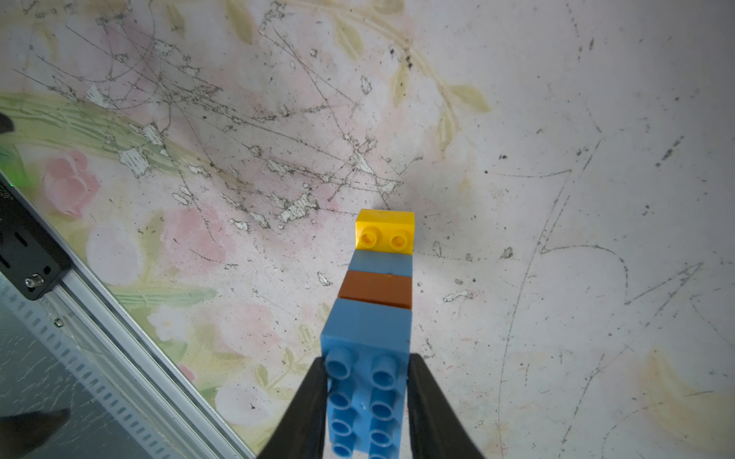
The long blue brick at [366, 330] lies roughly 17 millimetres from the fingertips.
